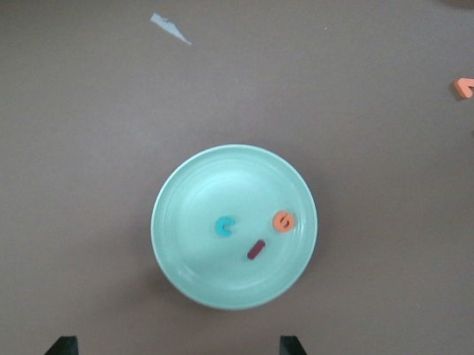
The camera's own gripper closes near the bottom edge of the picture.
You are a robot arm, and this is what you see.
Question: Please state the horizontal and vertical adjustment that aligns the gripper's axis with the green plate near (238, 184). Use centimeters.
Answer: Right by 5.5 centimetres / up by 7.6 centimetres

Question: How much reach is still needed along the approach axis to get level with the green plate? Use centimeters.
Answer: ~25.9 centimetres

